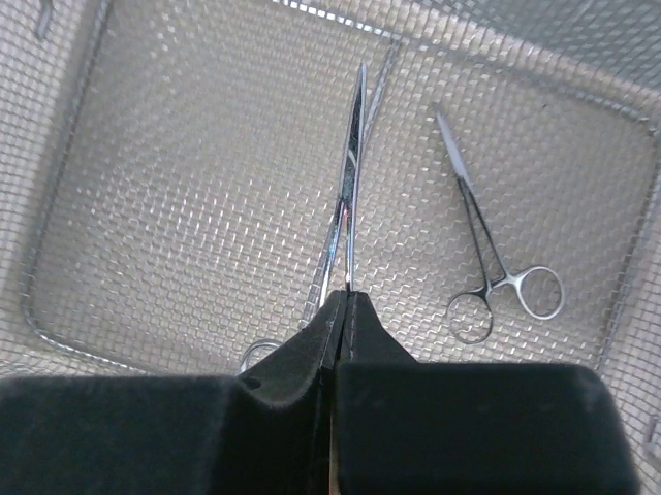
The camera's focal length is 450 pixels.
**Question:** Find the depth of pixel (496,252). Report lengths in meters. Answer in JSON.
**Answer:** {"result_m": 0.23}

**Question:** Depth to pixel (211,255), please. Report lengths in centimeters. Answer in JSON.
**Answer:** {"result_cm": 24}

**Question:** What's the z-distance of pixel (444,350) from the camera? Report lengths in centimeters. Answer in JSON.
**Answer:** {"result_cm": 23}

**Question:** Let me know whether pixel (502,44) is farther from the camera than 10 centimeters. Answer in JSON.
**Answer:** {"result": true}

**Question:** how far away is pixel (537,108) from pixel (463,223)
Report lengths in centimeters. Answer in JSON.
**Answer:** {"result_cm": 7}

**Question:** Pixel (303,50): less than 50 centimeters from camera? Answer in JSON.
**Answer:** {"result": true}

